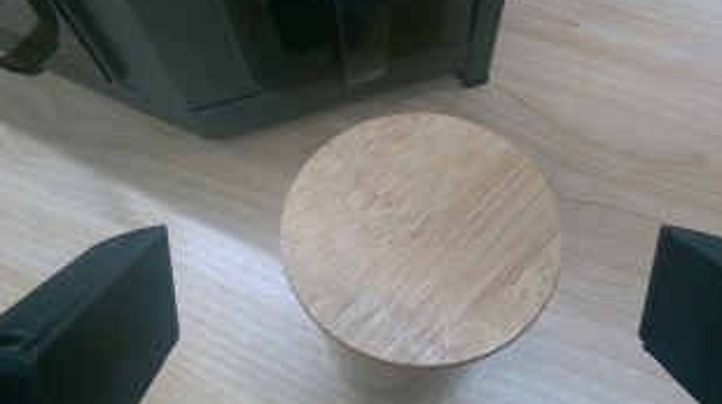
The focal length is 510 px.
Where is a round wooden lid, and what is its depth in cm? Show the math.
Location: (421, 225)
Endpoints: (281, 240), (559, 240)
Size in the image = 559 - 281 = 278 px
Actual size ≈ 6.1 cm
Distance from the camera = focal length × actual size / size in the image = 510 × 6.1 / 278 = 11.2 cm
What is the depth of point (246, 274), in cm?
20.3
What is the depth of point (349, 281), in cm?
10.7
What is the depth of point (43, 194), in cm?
22.7
